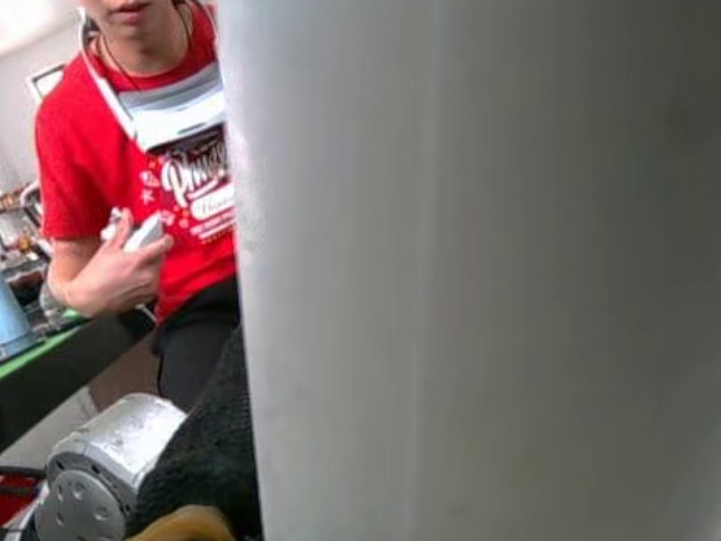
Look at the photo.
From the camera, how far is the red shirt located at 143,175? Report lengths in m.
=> Somewhere near 0.951 m.
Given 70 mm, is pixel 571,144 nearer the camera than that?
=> Yes
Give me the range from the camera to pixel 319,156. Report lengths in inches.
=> About 2.2 in from the camera.
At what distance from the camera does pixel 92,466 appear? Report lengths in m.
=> It's roughly 0.270 m from the lens.
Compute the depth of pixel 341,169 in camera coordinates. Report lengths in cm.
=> Maybe 5.5 cm.
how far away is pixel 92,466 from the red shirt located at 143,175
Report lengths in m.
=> Roughly 0.749 m.
